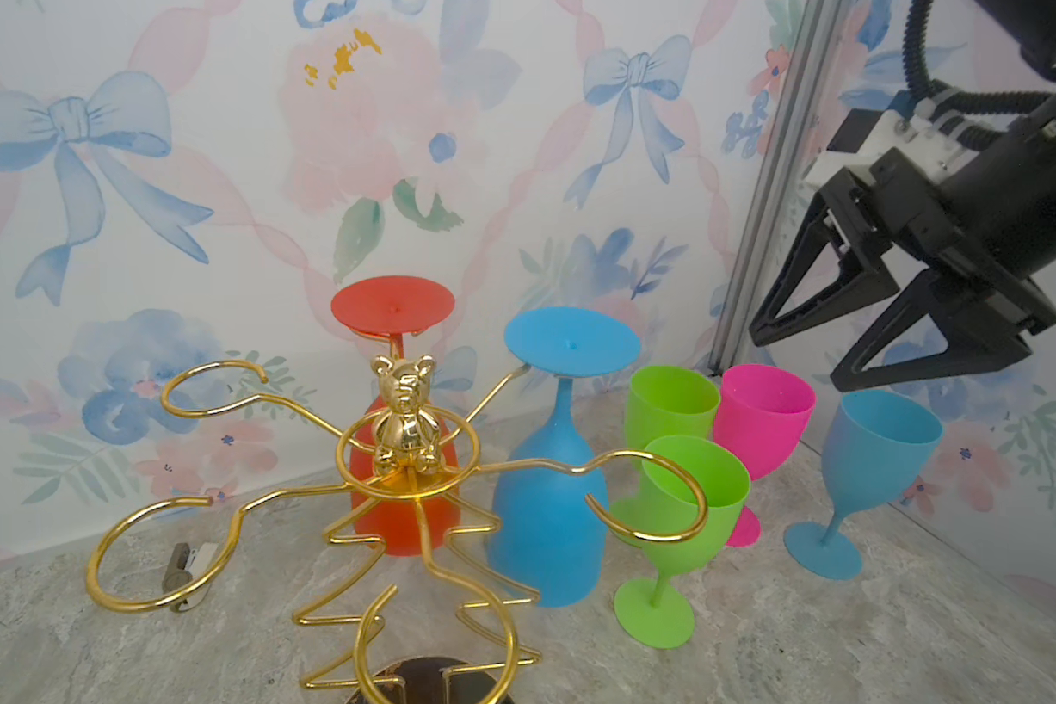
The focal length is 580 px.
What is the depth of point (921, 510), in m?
0.727
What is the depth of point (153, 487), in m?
0.641
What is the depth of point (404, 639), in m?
0.526
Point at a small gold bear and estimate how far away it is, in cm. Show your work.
Pixel: (408, 429)
Opposite edges: (405, 359), (407, 466)
Size in the image = √((407 − 405)² + (466 − 359)²) = 107 px
Real size ≈ 4.6 cm
Depth = focal length × real size / size in the image = 580 × 4.6 / 107 = 24.9 cm
